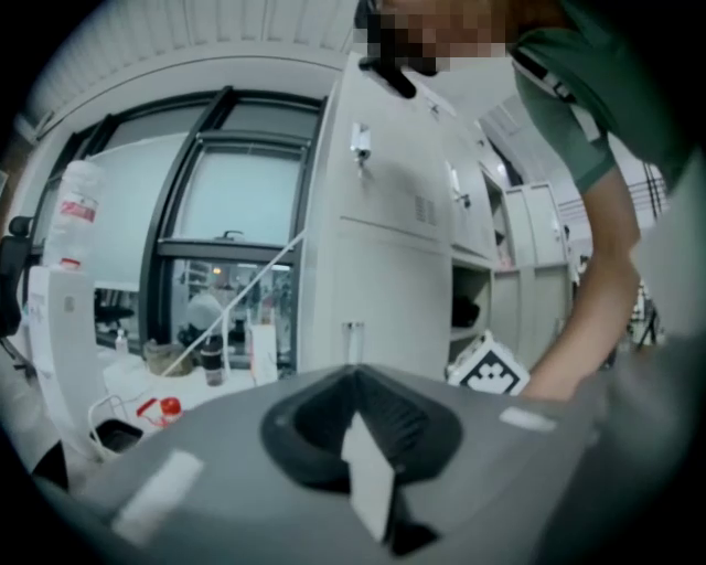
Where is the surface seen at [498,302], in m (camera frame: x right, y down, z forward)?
(0.474, 0.067, 0.452)

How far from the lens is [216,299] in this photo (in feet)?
2.610

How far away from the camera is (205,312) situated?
77.2 cm

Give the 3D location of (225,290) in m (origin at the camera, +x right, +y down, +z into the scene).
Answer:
(-0.748, 0.045, 0.817)

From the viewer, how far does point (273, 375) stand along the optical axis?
2.203 ft

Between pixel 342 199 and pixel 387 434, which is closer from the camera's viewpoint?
pixel 387 434

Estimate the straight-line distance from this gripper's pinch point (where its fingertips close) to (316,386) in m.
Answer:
0.047

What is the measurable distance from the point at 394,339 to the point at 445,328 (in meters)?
0.148

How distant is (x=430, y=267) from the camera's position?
35.0 cm

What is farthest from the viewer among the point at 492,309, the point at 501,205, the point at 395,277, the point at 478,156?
the point at 501,205

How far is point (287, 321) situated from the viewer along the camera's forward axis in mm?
929

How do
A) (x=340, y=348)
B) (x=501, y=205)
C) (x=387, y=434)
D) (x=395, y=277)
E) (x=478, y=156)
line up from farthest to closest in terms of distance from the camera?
(x=501, y=205) > (x=478, y=156) > (x=395, y=277) > (x=340, y=348) > (x=387, y=434)

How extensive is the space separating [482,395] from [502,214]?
102.6 centimetres

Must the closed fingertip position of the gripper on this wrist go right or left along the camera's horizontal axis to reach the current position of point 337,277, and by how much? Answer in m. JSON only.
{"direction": "left", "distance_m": 0.038}

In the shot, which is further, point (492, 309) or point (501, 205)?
point (501, 205)

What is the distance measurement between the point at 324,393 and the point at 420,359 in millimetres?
322

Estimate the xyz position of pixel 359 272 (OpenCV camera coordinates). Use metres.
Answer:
(0.006, -0.019, 0.285)

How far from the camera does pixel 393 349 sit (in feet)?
0.992

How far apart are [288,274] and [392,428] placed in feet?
3.233

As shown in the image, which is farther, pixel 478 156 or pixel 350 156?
pixel 478 156

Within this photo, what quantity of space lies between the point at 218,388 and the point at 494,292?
3.879 ft

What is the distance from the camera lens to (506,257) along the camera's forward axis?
634mm

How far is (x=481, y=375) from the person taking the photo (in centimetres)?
13.8

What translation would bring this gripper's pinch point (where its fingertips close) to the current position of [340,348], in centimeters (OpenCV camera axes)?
(-3.3, 5.5, 15.4)

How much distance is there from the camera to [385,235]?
310mm

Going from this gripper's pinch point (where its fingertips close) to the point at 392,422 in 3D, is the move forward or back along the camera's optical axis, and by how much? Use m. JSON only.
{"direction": "back", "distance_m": 0.044}

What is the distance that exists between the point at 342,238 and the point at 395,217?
127mm
